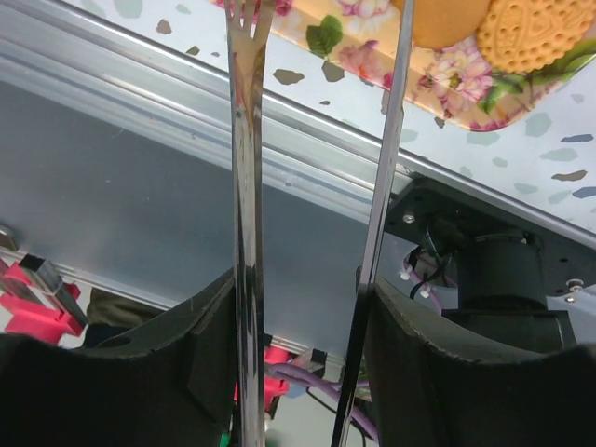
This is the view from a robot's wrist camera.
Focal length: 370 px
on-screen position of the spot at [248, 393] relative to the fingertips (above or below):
Below
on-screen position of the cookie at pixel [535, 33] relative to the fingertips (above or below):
Above
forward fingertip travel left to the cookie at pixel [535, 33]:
9.5 centimetres
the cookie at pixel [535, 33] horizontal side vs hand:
Right
